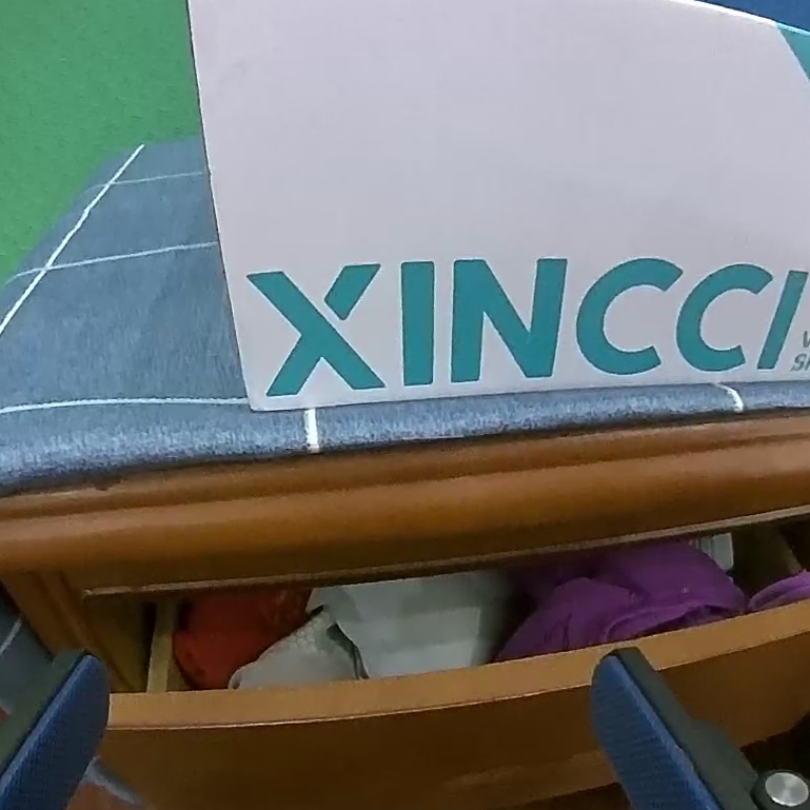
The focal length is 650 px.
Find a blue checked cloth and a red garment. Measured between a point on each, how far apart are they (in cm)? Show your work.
Blue checked cloth: pixel (99, 364), depth ≈ 21.4 cm
Red garment: pixel (222, 631), depth ≈ 32.3 cm
Difference across the image ≈ 12.1 cm
Depth difference = 32.3 - 21.4 = 10.9 cm
Total distance = sqrt(difference across the image^2 + depth difference^2) = sqrt(12.1^2 + 10.9^2) = 16.3 cm
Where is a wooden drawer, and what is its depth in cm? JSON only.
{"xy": [392, 750], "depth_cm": 25.6}
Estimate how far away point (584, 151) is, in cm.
14.6
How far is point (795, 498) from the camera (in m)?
0.216
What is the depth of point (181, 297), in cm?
24.9
